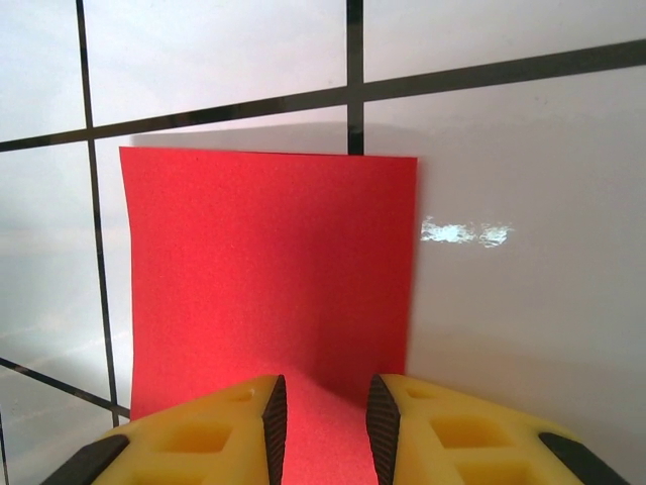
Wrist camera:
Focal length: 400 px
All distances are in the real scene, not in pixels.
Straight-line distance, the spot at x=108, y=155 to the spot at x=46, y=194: 43 millimetres.
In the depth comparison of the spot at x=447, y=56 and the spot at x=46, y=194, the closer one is the spot at x=447, y=56.
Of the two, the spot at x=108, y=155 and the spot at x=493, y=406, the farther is the spot at x=108, y=155.
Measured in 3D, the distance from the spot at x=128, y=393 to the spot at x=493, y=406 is 126 millimetres.
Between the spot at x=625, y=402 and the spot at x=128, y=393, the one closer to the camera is the spot at x=625, y=402.
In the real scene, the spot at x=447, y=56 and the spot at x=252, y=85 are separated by 48 millimetres, point to point.
